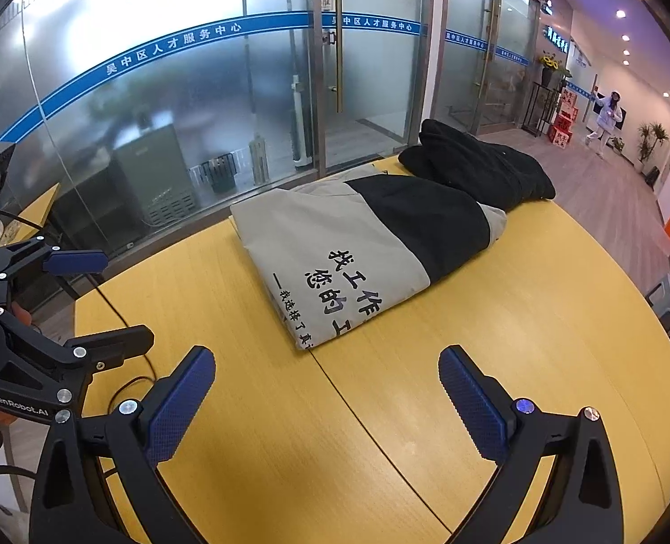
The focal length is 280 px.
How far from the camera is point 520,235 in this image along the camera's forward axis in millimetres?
454

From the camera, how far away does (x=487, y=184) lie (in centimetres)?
47.2

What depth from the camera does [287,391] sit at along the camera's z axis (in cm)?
28.6

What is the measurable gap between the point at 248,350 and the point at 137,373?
169 millimetres

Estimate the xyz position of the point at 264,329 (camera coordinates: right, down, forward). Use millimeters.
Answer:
(-90, 74, 337)

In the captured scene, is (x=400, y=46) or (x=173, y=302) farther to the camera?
(x=400, y=46)

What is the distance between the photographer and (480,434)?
0.229ft

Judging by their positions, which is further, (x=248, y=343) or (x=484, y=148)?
(x=484, y=148)

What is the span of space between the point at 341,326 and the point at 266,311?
10.3 centimetres

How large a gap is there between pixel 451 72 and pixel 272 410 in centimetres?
260.0

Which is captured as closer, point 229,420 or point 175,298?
point 229,420

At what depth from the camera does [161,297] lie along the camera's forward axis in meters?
0.364

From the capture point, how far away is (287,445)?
0.805 feet

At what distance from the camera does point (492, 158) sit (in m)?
0.520

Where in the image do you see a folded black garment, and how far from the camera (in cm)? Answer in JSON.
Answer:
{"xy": [479, 167], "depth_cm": 49.0}

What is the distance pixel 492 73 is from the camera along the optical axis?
1.954 meters

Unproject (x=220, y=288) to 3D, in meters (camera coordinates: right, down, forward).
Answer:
(-0.166, 0.024, 0.376)

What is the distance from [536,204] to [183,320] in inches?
30.27

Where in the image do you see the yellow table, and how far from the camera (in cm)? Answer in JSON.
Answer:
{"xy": [519, 332], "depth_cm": 32.2}
